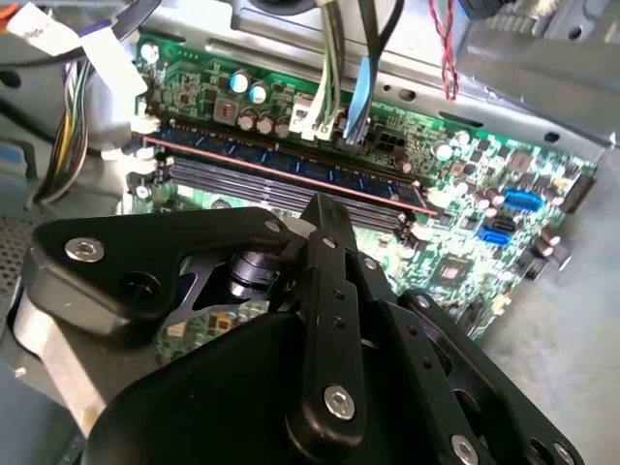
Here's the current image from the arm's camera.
So how far away from us is the ram near (291, 163) in this picture? Reply in plain English.
The camera sees the ram near (291, 163) at a depth of 18.0 centimetres.
Is point (481, 388) set back farther from the camera than point (575, 174)?
no
Point (272, 147) or point (598, 122), which one's closer? Reply in plain English.
Between point (598, 122) and point (272, 147), the one more in the foreground is point (598, 122).
Estimate how far from the lens point (237, 196) is. Reply in plain English.
From the viewpoint of this photo, point (237, 196) is 20.9 centimetres away.
